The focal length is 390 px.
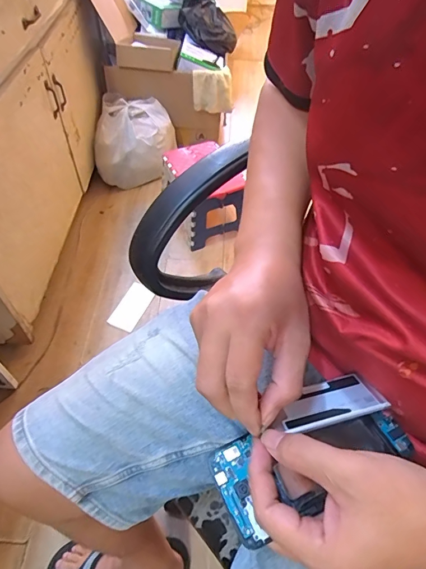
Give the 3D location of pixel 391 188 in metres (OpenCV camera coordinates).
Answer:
(0.112, -0.060, 0.243)

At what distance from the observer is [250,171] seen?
16.03 inches

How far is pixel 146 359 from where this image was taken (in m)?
0.421

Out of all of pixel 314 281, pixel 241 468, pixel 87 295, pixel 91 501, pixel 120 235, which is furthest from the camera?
pixel 120 235

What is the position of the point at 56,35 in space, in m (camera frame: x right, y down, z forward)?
(-0.454, -0.723, 1.131)

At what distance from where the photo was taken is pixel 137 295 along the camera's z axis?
1199 mm

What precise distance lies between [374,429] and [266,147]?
28.4cm

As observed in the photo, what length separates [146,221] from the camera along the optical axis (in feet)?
1.697

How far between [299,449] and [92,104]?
1.487 meters

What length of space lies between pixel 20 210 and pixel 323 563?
1033 millimetres

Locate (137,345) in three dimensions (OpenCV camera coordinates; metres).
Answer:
(-0.085, 0.069, 0.437)

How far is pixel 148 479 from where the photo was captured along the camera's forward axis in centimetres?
41.1

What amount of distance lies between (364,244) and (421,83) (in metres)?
0.124

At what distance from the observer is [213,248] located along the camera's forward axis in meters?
1.337

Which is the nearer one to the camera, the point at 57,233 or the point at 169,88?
the point at 57,233

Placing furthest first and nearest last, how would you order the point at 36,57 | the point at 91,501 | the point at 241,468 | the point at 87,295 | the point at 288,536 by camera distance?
1. the point at 87,295
2. the point at 36,57
3. the point at 91,501
4. the point at 241,468
5. the point at 288,536

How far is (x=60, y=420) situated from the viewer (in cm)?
41.6

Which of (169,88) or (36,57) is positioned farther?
(169,88)

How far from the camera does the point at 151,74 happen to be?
55.63 inches

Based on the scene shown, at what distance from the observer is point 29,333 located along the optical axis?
105.5cm

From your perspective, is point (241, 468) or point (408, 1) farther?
point (241, 468)

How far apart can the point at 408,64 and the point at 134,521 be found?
1.624 feet

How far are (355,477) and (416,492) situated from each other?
1.39 inches
